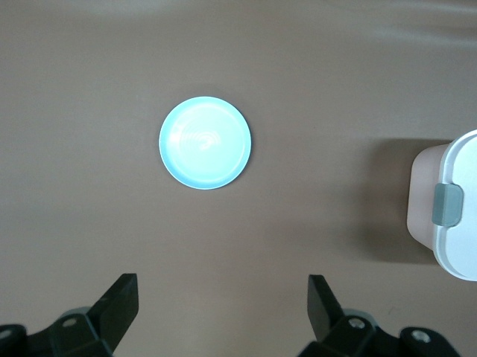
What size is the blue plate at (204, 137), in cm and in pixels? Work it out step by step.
Real size ~ 18.5 cm
Opposite edges: (172, 175), (237, 110)
Size in the image = sqrt((237 - 172)**2 + (175 - 110)**2) = 92 px
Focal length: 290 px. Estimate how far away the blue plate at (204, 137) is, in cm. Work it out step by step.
Depth = focal length * real size / size in the image = 290 * 18.5 / 92 = 58.3 cm
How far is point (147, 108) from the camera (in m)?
0.594
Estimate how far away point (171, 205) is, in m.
0.608
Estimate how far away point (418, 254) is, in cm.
59.8
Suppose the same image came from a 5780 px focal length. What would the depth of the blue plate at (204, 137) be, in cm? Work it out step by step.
Depth = focal length * real size / size in the image = 5780 * 18.5 / 92 = 1162.3 cm
